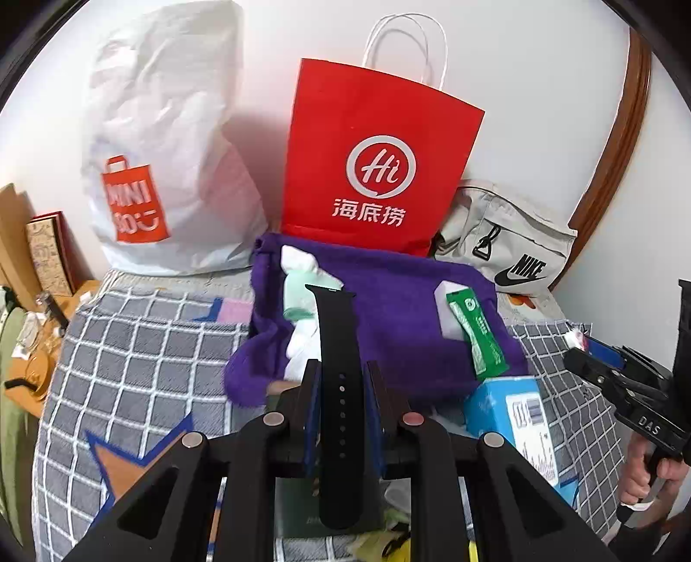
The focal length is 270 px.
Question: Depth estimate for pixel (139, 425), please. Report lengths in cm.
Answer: 16.6

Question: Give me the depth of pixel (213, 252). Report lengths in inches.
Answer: 11.5

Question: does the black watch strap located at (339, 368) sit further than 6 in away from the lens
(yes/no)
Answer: no

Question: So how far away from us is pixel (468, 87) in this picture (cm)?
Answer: 32.3

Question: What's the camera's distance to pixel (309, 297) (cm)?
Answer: 27.7

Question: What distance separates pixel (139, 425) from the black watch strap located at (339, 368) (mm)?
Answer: 220

